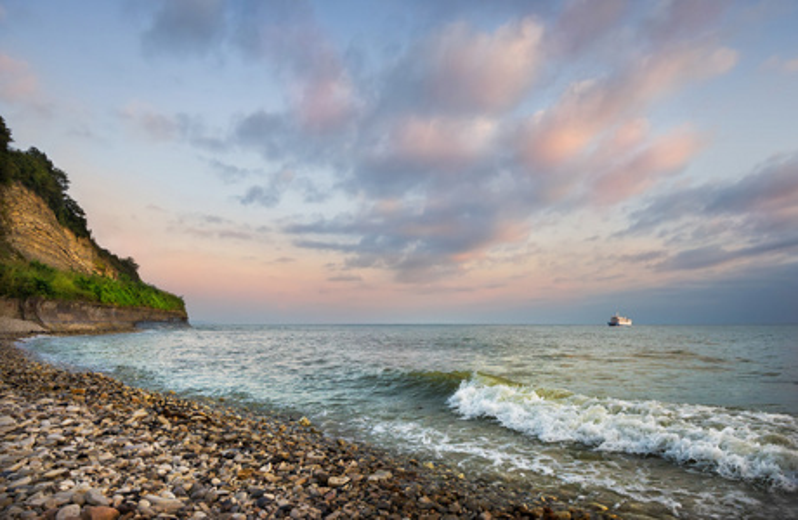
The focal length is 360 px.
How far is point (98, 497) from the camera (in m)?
4.516
